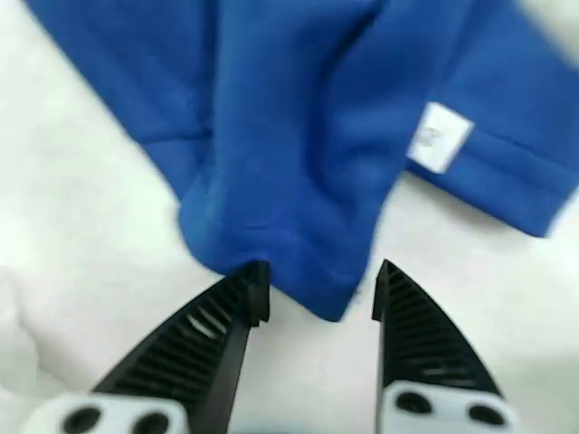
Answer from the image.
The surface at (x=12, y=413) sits 129 millimeters from the camera.
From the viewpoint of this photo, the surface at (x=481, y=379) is 81 millimeters away.
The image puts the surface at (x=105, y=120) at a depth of 131 millimeters.
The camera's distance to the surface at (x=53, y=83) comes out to 128 millimeters.
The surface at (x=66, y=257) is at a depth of 153 millimeters.
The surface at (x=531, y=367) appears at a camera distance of 141 millimeters.
